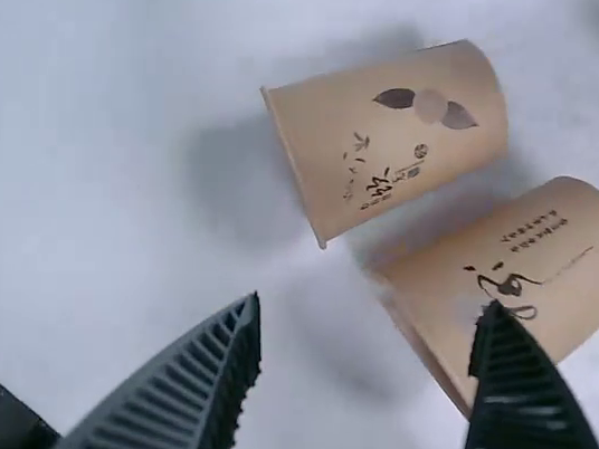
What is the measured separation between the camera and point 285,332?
9.66 inches

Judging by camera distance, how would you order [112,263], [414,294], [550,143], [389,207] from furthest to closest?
1. [112,263]
2. [550,143]
3. [389,207]
4. [414,294]

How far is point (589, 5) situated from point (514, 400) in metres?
0.217

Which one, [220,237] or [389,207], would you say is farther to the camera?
[220,237]

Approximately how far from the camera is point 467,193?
23.6 cm

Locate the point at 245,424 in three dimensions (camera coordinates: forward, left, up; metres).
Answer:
(0.246, 0.026, -0.097)

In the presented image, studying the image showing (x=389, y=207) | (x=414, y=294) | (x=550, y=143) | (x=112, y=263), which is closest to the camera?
(x=414, y=294)

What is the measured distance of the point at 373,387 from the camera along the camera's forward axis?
9.29 inches

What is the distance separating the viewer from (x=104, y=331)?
0.855 ft

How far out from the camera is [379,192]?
0.190m

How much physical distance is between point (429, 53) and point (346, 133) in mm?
52

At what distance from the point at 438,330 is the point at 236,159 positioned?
139 mm

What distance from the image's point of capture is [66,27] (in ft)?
0.921

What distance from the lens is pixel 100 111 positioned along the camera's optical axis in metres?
0.272

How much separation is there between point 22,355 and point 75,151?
113mm

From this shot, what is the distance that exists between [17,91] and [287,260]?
0.600 ft

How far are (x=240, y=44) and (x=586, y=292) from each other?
0.638 ft

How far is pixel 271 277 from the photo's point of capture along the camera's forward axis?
24.9 centimetres

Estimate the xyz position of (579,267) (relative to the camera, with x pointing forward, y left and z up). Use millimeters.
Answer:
(172, -94, -14)

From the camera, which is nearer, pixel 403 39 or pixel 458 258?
pixel 458 258

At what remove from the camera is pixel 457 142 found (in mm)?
192

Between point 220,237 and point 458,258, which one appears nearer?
point 458,258

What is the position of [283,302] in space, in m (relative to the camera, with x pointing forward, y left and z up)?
(0.247, 0.008, -0.038)
